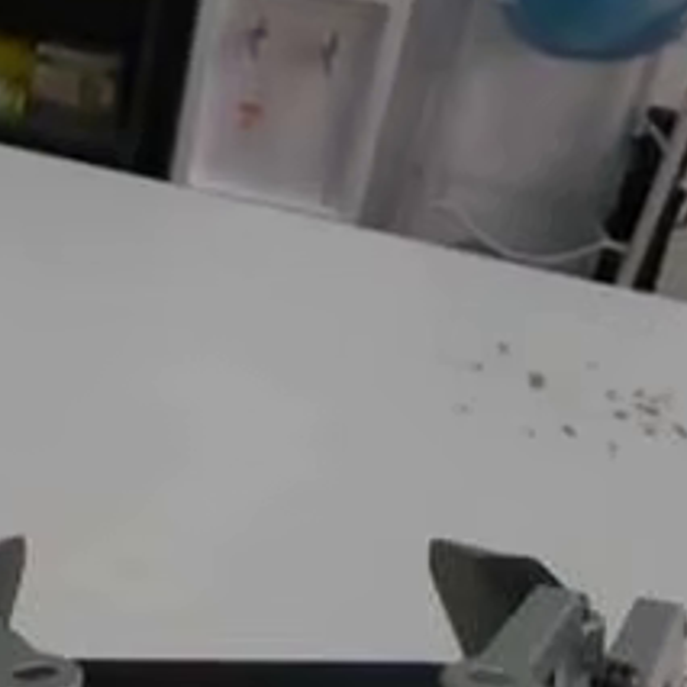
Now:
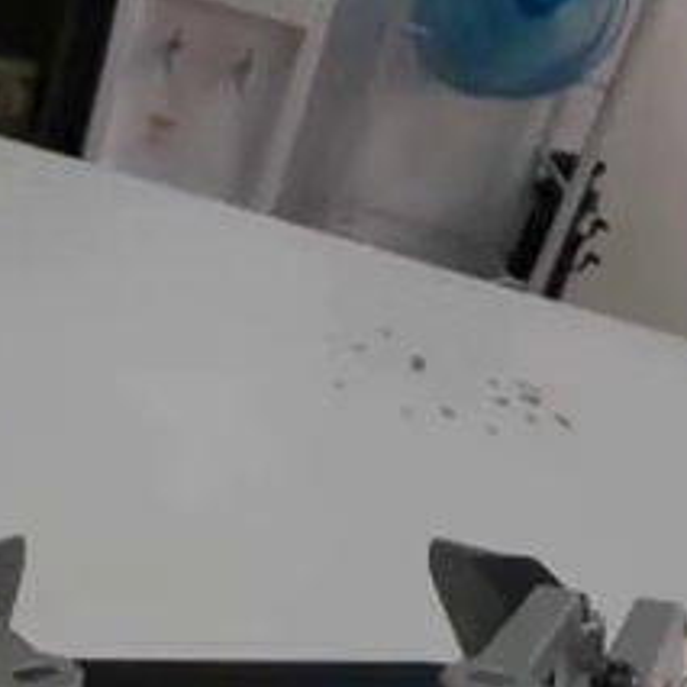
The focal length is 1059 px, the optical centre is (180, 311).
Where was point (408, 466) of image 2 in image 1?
[518, 485]
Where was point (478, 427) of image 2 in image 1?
[586, 439]
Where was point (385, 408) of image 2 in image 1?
[493, 425]
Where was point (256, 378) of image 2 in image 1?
[367, 404]
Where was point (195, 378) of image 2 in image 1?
[309, 409]
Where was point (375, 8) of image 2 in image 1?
out of view
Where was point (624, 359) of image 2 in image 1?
out of view
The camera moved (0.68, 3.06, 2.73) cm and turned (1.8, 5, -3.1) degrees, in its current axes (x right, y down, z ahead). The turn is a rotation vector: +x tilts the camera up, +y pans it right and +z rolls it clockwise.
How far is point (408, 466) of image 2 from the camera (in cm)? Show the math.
Same point in image 1: (518, 485)
Lens distortion: small
Corrected for the turn = (518, 485) rotated by (-1.8, -5, 3.1) degrees = (410, 530)
Parallax in y = 530 - 466 = 64 px
Pixels from centre = 530 - 311 = 219 px
Depth = (focal length * move down - pixels from centre * move ahead) / parallax = (1059 * 3.06 - 219 * 2.73) / 64 = (3240.54 - 597.87) / 64 = 2642.67 / 64 = 41.3 cm
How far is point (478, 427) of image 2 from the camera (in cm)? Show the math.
Same point in image 1: (586, 439)
Lens distortion: small
Corrected for the turn = (586, 439) rotated by (-1.8, -5, 3.1) degrees = (477, 488)
Parallax in y = 488 - 427 = 61 px
Pixels from centre = 488 - 311 = 177 px
Depth = (focal length * move down - pixels from centre * move ahead) / parallax = (1059 * 3.06 - 177 * 2.73) / 61 = (3240.54 - 483.21) / 61 = 2757.33 / 61 = 45.2 cm
